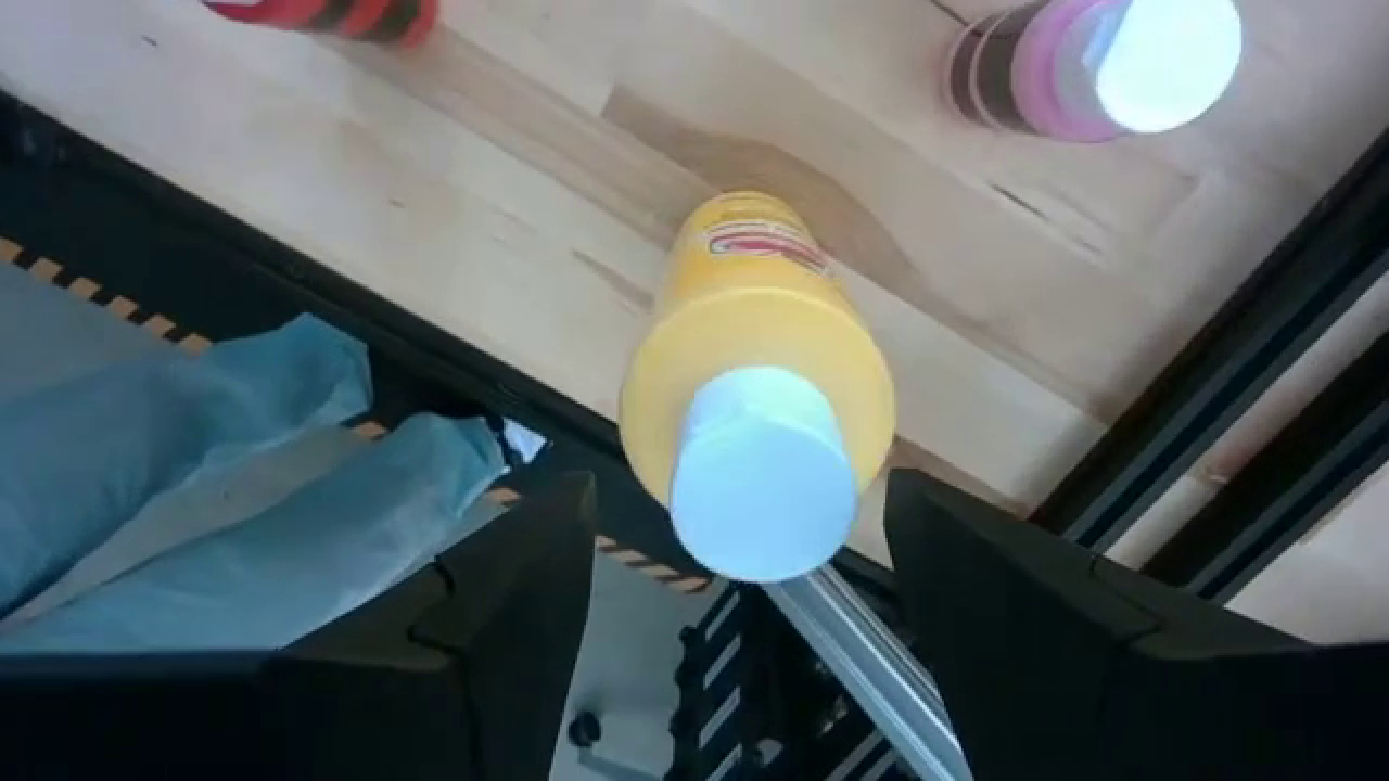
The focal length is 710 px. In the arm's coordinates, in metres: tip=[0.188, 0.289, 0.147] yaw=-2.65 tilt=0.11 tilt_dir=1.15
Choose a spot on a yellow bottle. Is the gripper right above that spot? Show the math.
Yellow bottle: pixel (760, 411)
Where the gripper would land: (758, 508)
Error right in the picture ~ -0.001 m
Error up in the picture ~ 0.019 m
Picture right, in the arm's axes = (cos(yaw), sin(yaw)) = (cos(-2.65), sin(-2.65)) = (-0.882, -0.472)
Picture up, in the arm's axes = (-sin(yaw), cos(yaw)) = (0.472, -0.882)
Move = error right * picture right + error up * picture up = -0.001 * (-0.882, -0.472) + 0.019 * (0.472, -0.882) = (0.010, -0.016) m
Goal = tip + move = (0.188, 0.289) + (0.010, -0.016) = (0.198, 0.273) m
Length of the move = sqrt(0.010**2 + (-0.016)**2) = 0.019 m
Lined up (within 0.02 m)? 0.019 < 0.02, so yes
